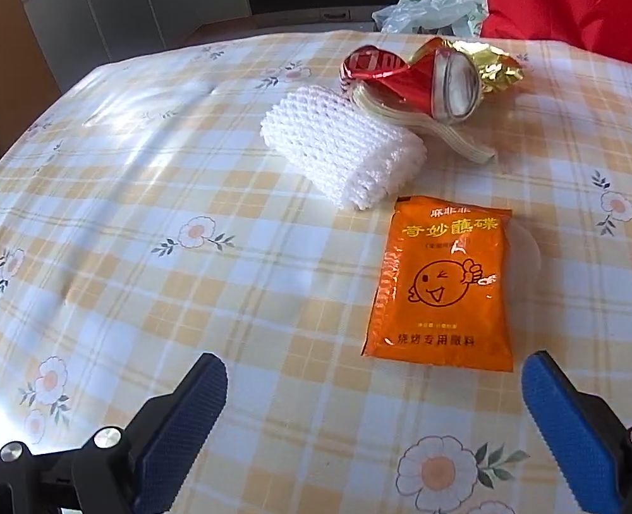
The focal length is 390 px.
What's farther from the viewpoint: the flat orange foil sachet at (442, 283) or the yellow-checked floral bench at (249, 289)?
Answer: the yellow-checked floral bench
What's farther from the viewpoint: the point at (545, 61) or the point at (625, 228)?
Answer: the point at (545, 61)
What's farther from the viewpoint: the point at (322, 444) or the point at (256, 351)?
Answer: the point at (256, 351)
